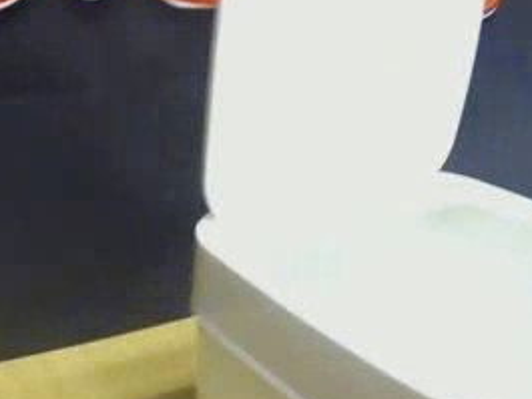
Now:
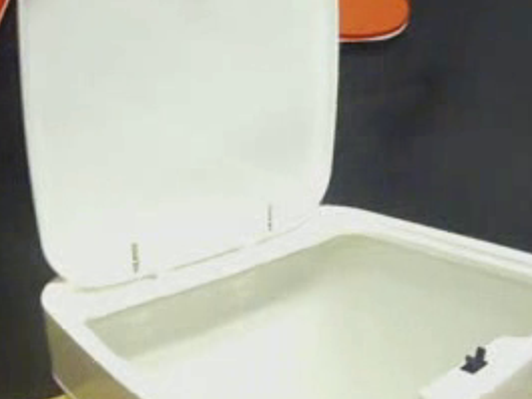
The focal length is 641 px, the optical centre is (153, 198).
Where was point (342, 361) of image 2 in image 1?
[435, 325]
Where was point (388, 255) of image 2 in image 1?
[495, 227]
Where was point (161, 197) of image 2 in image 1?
[310, 147]
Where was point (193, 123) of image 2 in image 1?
[350, 79]
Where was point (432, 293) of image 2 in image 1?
out of view
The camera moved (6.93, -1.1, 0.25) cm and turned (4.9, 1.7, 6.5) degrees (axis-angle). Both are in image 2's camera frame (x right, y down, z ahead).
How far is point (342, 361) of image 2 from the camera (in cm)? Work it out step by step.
In image 1: (435, 325)
Lens distortion: too large to triangulate
Estimated depth ~ 39.8 cm
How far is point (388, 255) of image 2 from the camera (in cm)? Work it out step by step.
In image 1: (495, 227)
Lens distortion: too large to triangulate
Estimated depth ~ 35.4 cm
